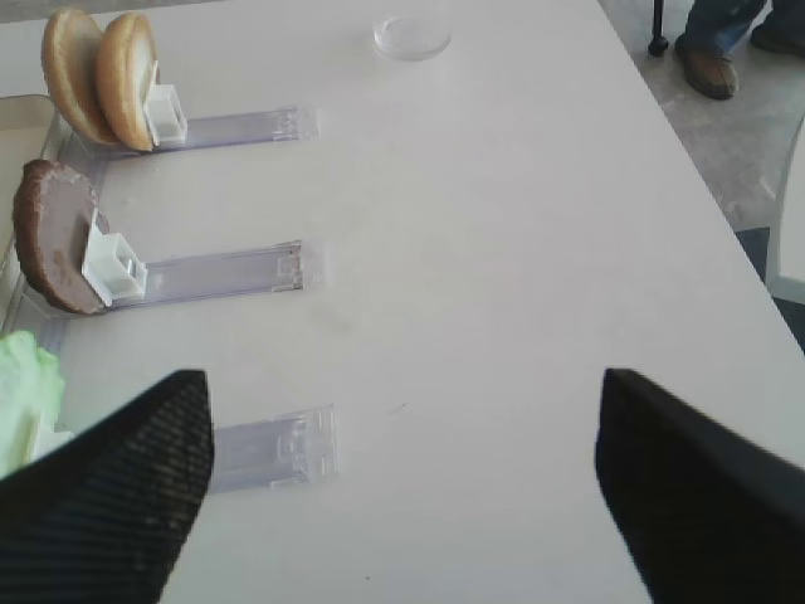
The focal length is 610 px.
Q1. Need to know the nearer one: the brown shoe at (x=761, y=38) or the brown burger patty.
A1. Should be the brown burger patty.

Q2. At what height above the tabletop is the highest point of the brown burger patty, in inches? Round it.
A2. Its top is 4 in up.

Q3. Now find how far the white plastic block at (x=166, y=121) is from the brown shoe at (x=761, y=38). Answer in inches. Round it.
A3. Roughly 80 in.

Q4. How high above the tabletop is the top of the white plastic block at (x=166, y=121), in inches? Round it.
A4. Its top is 2 in up.

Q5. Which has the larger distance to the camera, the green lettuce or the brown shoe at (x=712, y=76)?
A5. The brown shoe, I'd say.

